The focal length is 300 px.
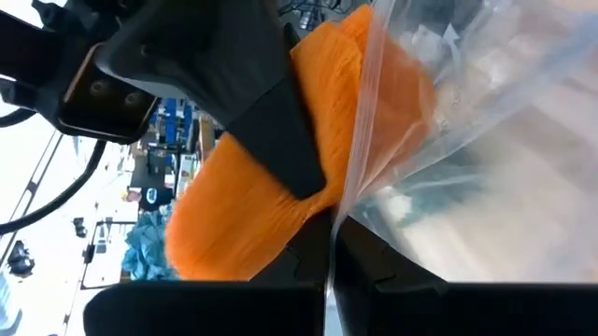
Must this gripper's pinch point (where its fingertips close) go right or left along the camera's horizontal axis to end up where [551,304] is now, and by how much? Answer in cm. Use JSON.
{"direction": "right", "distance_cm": 1.9}

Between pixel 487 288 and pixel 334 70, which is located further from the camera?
pixel 334 70

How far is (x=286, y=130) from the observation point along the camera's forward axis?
10.2cm

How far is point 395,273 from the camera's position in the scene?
0.201 feet

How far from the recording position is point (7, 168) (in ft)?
9.650

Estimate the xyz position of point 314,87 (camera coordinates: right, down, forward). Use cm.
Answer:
(0.5, -2.8, 10.2)

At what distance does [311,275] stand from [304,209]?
45 millimetres

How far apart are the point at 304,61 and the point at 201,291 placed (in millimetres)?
87

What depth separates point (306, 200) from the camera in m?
0.104

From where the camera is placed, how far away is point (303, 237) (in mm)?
79

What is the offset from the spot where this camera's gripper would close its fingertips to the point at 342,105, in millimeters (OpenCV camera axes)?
(4, -41, -9)

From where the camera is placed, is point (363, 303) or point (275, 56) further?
point (275, 56)

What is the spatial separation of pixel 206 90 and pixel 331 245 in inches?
2.57

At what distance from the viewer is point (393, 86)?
10.3 cm

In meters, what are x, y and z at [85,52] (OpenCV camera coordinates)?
(-0.097, -0.053, 0.134)

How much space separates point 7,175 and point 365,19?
405.0cm

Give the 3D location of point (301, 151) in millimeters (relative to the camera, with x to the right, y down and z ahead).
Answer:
(0, -6, 102)

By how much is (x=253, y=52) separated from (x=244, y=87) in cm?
1.1

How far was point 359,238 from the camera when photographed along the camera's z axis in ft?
0.259

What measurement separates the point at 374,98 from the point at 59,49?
5.67 inches

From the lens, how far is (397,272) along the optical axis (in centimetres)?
6.2

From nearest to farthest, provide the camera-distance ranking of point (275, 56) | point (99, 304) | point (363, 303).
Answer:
point (99, 304), point (363, 303), point (275, 56)

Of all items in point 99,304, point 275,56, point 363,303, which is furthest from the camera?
point 275,56

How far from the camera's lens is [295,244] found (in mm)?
75

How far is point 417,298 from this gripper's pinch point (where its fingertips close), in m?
0.067

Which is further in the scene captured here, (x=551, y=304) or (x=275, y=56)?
(x=275, y=56)
